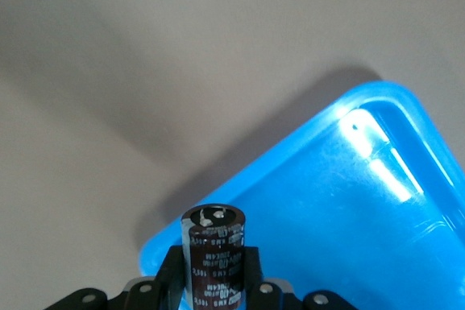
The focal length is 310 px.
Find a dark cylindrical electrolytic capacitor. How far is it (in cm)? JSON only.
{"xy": [213, 228], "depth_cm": 13.7}
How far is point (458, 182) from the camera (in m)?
0.23
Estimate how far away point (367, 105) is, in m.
0.22
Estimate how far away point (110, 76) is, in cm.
24.1
